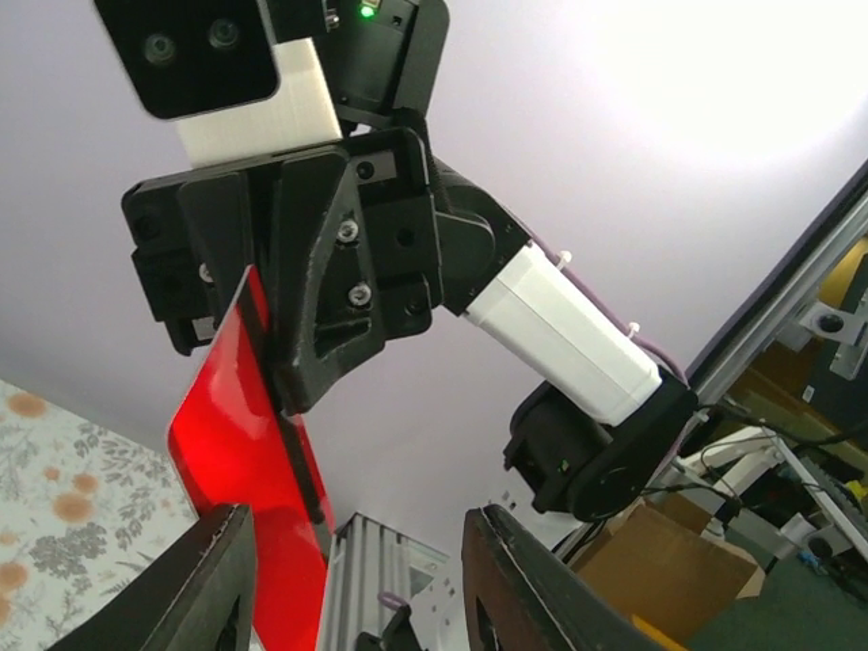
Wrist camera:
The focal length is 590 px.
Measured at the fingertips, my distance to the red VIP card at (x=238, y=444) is 2.8 centimetres.
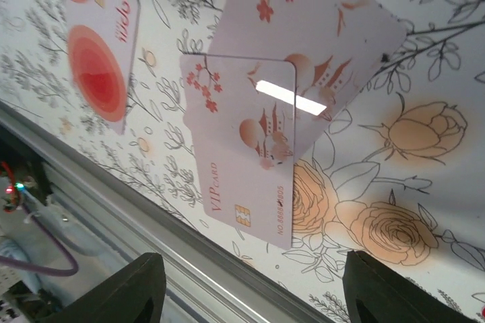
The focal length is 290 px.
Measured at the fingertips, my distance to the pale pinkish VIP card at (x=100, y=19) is 13.8 centimetres.
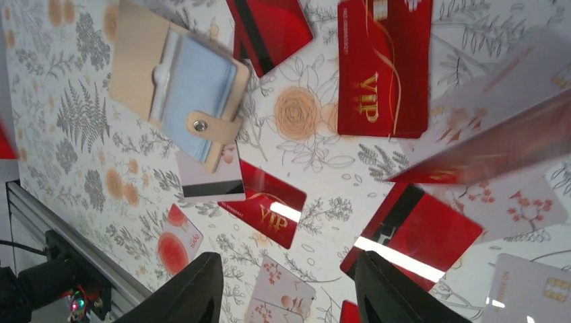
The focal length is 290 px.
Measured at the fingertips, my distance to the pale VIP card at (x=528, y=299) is 14.9 centimetres.
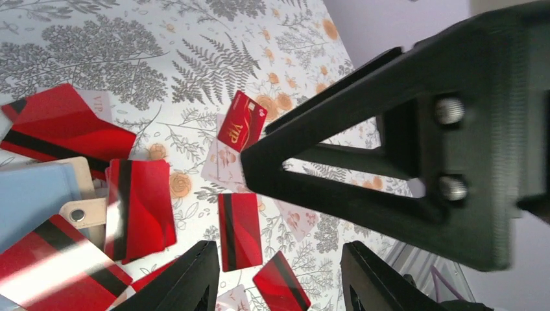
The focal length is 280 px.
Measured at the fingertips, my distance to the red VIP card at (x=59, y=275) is 20.1 centimetres.
